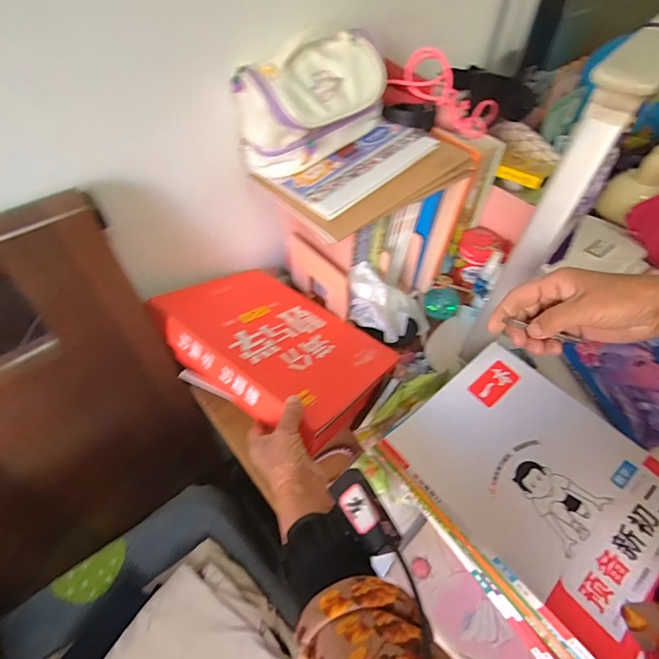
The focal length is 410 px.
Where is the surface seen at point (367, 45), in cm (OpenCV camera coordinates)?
(4.7, -35.4, 50.7)

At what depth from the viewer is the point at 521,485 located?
0.43 meters

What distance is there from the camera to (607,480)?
427mm

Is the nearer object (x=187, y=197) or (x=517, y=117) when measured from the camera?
(x=187, y=197)

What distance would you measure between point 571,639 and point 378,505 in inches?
7.91

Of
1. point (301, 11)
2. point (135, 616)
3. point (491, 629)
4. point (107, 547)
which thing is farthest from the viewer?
point (301, 11)

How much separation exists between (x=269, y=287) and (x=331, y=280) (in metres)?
0.11

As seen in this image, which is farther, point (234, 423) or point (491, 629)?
point (234, 423)

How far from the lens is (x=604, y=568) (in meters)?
0.39

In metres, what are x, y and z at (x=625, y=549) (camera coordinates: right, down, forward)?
(0.286, 0.212, 0.393)

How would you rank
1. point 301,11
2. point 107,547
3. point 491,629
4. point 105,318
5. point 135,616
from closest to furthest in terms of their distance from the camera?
point 491,629, point 105,318, point 135,616, point 107,547, point 301,11

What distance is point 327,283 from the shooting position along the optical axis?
0.67 meters

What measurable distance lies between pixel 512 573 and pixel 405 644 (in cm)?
16.1

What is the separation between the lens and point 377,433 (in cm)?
51.2

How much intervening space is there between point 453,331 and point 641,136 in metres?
0.64

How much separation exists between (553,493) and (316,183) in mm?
447

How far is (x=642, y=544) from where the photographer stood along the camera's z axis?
394mm

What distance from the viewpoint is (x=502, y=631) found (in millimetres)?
414

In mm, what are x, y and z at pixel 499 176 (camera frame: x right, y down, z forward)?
(287, -259, 689)

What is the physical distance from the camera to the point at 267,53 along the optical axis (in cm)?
94.6

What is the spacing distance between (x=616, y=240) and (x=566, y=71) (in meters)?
0.34

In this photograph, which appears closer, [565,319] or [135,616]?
[565,319]

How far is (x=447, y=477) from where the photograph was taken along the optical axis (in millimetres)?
428
